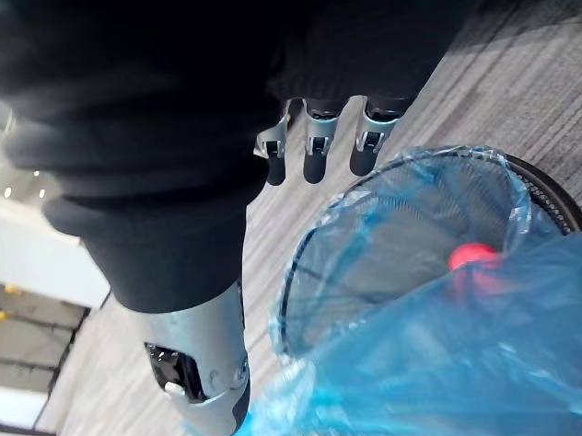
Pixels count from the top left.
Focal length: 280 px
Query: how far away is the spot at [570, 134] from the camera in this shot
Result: The spot at [570, 134] sits about 43.6 cm away.
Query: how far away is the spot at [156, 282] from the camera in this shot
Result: The spot at [156, 282] sits about 5.9 cm away.
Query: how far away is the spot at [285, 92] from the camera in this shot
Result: The spot at [285, 92] sits about 6.2 cm away.
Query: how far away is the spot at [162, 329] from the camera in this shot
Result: The spot at [162, 329] sits about 6.9 cm away.
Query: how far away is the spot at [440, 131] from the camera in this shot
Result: The spot at [440, 131] sits about 64.5 cm away.
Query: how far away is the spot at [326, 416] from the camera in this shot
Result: The spot at [326, 416] sits about 14.0 cm away.
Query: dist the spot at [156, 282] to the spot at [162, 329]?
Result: Estimated: 1.8 cm.
